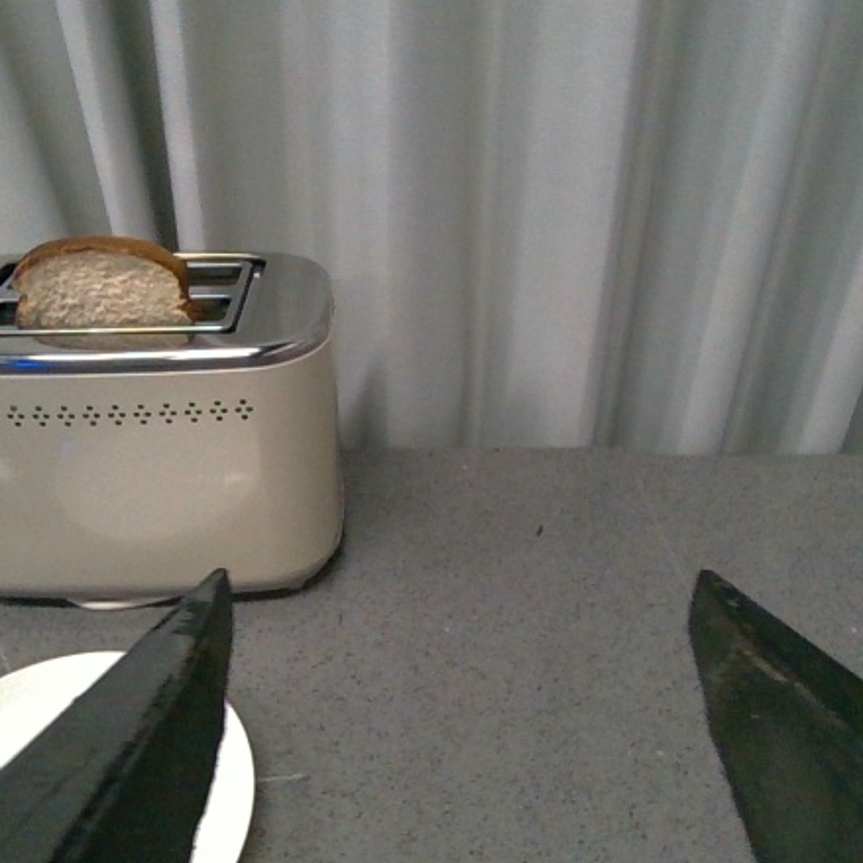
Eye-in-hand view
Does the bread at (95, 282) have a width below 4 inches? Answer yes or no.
Yes.
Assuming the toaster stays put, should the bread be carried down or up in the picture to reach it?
Down.
